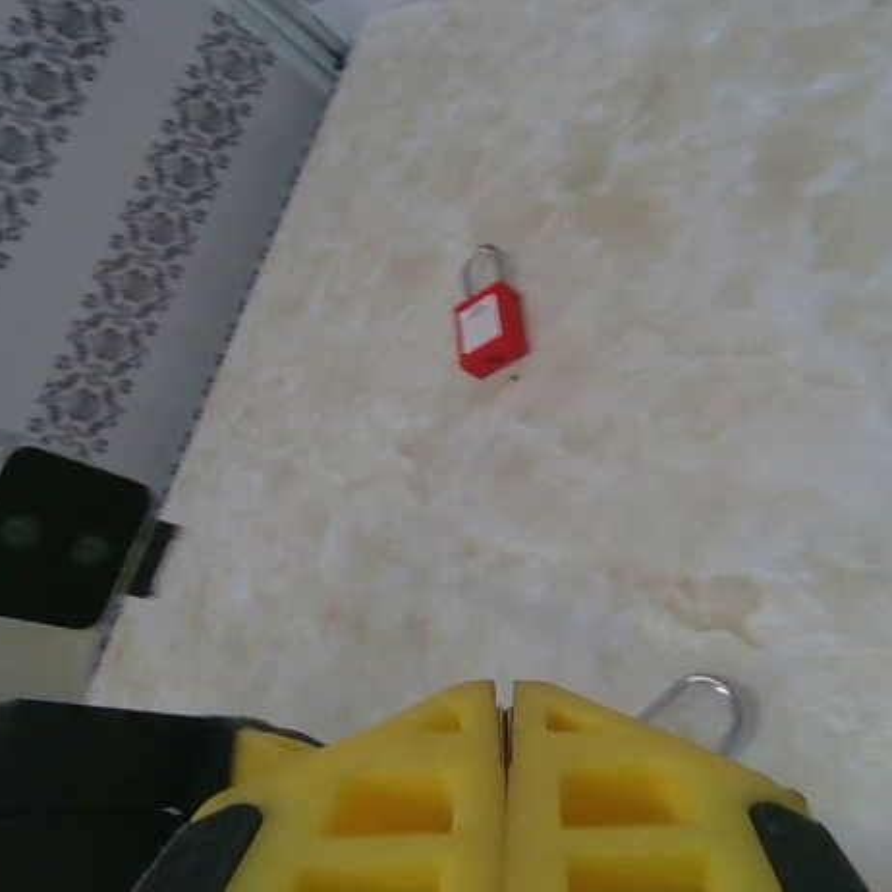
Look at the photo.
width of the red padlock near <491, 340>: 4.3 cm
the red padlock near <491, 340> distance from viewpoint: 43.7 cm
